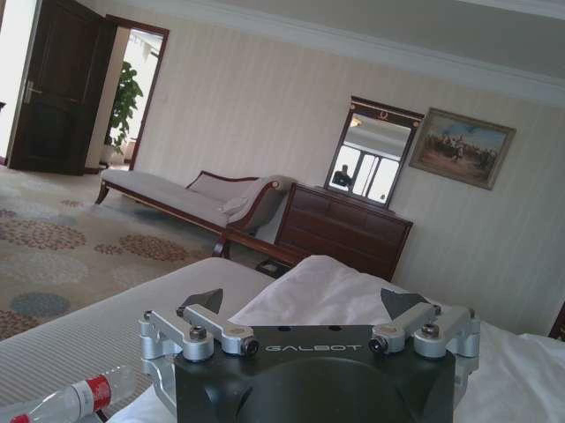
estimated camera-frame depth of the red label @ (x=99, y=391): 0.65 m
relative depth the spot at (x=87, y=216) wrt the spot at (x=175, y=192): -0.47 m
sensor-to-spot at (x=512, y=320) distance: 3.36 m
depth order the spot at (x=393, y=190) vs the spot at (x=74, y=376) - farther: the spot at (x=393, y=190)
